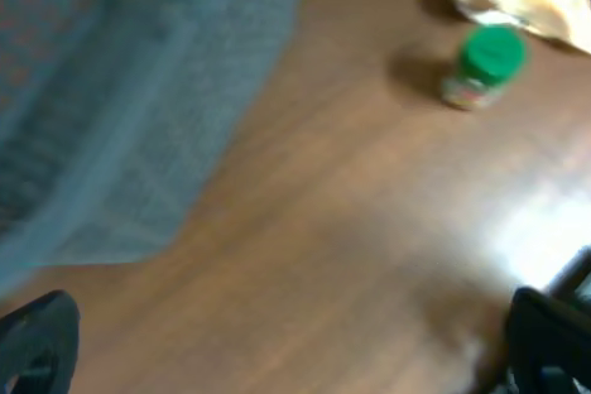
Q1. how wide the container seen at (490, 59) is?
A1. 0.060 m.

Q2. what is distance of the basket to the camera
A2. 0.478 m.

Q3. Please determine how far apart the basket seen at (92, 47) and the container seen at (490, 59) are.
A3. 0.448 m.

